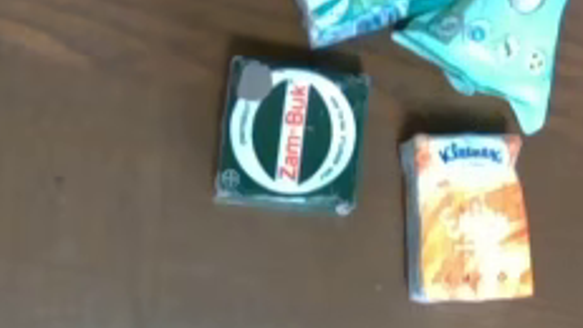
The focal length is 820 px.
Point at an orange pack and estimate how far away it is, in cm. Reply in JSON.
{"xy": [465, 200], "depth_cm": 35.7}
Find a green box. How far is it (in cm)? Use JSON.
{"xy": [299, 107], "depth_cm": 36.2}
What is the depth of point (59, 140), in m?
0.376
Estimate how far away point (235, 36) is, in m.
0.387
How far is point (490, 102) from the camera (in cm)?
39.6
